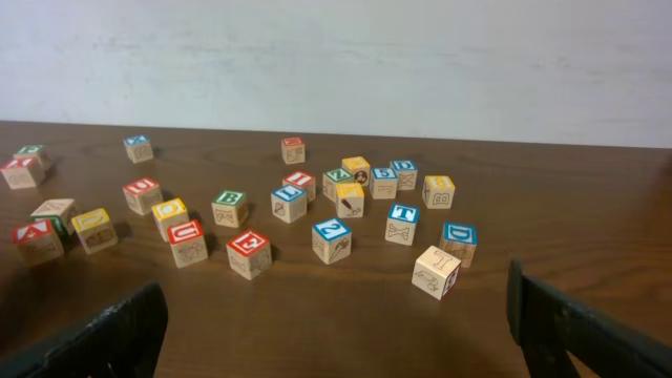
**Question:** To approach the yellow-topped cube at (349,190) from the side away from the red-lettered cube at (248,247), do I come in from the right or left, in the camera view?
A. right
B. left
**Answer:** A.

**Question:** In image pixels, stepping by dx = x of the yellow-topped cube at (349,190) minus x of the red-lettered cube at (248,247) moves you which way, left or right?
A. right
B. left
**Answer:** A.

